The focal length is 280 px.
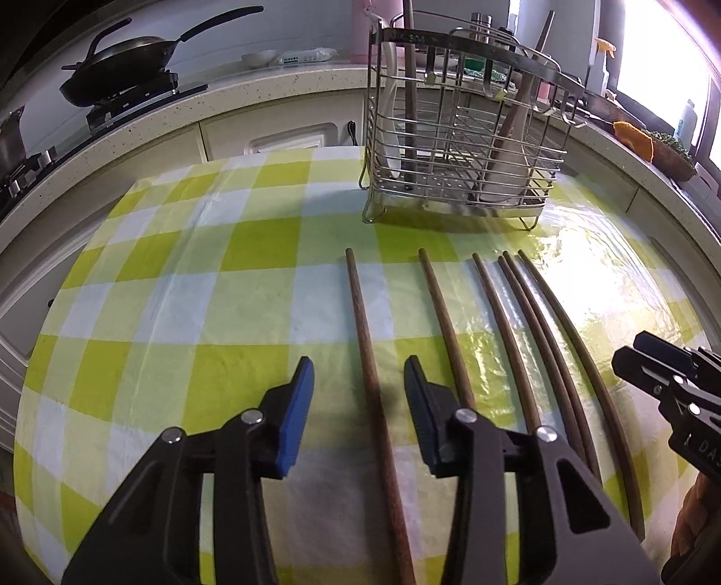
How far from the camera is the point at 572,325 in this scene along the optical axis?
0.149 meters

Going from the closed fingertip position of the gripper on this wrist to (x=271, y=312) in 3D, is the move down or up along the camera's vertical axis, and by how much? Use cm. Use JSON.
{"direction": "up", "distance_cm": 2.5}

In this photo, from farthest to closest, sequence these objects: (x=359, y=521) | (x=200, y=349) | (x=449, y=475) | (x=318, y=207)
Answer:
(x=318, y=207)
(x=200, y=349)
(x=359, y=521)
(x=449, y=475)

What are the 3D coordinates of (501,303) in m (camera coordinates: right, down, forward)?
(0.092, 0.005, 0.164)

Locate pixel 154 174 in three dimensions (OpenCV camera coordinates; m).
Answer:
(-0.312, -0.186, 0.308)

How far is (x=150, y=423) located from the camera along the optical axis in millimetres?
107

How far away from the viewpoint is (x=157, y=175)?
297 mm

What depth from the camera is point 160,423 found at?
109 millimetres

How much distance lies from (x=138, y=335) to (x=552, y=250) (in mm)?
334

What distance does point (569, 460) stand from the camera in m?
0.051

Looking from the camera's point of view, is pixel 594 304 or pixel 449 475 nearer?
pixel 449 475

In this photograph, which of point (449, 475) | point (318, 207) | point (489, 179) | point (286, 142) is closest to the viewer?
point (449, 475)

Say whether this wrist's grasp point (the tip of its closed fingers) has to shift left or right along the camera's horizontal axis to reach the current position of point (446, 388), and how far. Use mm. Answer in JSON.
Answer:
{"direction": "right", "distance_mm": 32}

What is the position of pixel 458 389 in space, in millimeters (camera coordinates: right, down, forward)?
(50, 47, 128)

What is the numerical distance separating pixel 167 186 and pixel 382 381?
0.338 metres

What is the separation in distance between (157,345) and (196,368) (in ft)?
0.120

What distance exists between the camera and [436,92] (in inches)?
18.26

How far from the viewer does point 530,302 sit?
163 millimetres

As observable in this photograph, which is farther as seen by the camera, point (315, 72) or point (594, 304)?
point (315, 72)

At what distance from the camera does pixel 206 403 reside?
119mm

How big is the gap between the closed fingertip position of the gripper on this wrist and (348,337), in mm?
23

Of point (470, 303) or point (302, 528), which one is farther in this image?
point (470, 303)

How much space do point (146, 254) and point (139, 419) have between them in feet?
0.488

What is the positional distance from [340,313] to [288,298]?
0.034 m

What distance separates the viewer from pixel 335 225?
0.687 ft

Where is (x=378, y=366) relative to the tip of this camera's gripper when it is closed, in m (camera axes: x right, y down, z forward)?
(0.010, 0.001, 0.007)

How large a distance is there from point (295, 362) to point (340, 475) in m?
0.061
